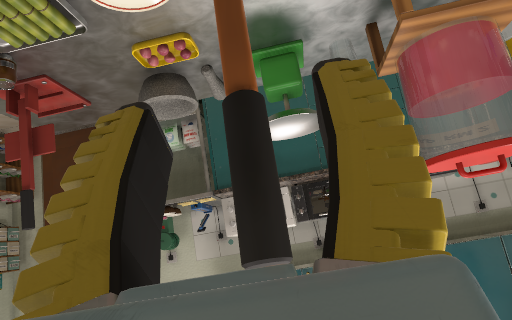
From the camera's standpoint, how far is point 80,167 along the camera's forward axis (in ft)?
0.352

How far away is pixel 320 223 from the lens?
276.3cm

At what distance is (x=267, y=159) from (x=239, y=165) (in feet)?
0.046

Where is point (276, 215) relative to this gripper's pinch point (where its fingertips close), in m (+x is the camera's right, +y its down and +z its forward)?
(0.017, 0.041, 0.024)

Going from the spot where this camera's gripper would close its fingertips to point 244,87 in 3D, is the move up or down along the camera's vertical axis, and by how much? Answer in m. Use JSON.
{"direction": "up", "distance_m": 0.024}

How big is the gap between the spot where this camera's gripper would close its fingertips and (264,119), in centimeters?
4.8

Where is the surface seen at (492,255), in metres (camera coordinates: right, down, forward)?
(1.511, 0.610, 2.278)

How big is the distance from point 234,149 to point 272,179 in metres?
0.025

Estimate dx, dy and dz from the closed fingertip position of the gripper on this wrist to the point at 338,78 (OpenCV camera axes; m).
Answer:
(0.034, -0.011, -0.023)

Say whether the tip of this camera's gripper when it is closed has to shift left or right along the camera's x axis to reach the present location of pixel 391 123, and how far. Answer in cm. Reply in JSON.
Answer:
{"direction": "right", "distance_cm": 4.3}

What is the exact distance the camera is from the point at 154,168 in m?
0.126

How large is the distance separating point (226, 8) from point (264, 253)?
148 millimetres

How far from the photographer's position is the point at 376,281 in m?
0.048

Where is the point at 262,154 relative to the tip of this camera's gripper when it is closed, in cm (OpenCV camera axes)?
(1.1, 1.3, 3.5)

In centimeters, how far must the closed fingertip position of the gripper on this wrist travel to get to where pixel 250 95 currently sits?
5.1

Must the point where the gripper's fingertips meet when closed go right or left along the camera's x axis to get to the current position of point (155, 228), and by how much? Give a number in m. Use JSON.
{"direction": "left", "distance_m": 0.025}

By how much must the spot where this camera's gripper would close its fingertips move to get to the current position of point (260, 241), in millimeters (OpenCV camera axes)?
(9, 51, 17)

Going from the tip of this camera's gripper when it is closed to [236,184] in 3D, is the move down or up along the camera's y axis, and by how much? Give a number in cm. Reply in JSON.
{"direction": "down", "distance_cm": 2.7}

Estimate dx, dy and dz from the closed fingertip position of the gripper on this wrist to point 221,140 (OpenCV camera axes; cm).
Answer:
(-22.5, -11.6, 226.5)

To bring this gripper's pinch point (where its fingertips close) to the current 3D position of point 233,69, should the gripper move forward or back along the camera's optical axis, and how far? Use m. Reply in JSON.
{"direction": "forward", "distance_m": 0.060}
